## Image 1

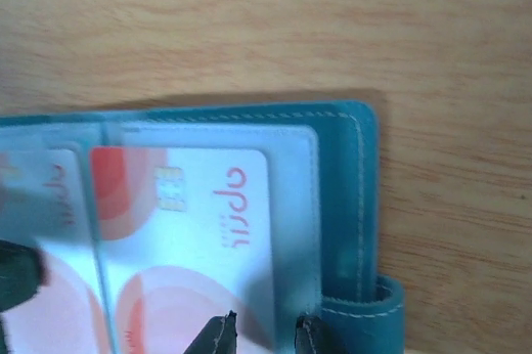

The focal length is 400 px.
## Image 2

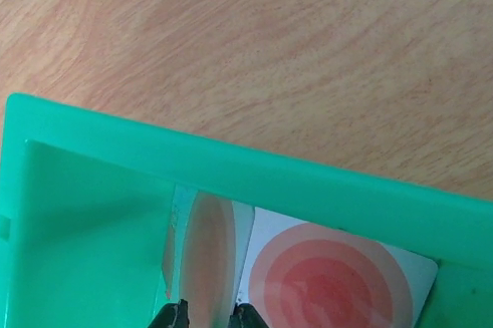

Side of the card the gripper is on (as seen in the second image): left
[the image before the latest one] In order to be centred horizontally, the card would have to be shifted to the right.
